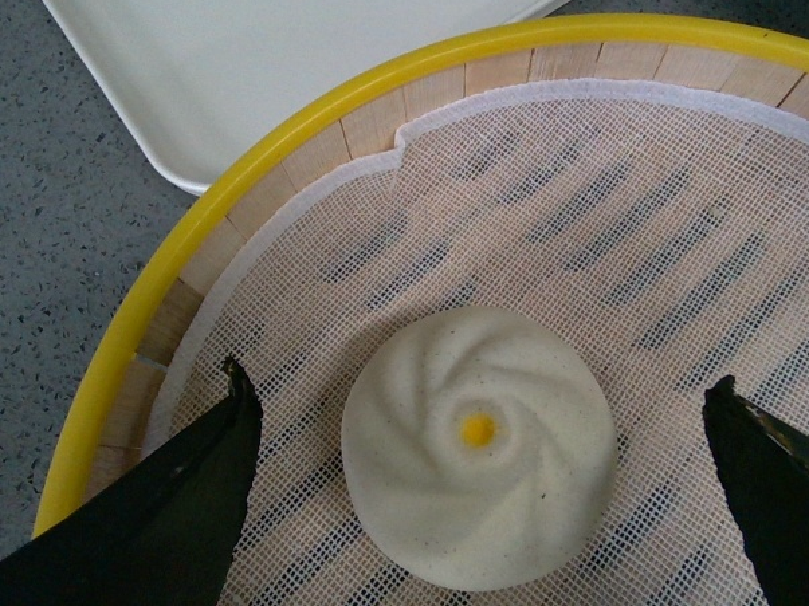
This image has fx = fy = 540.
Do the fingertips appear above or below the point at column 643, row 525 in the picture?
Above.
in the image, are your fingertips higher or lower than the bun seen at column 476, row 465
Higher.
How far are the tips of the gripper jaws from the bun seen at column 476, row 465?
Roughly 12 millimetres.
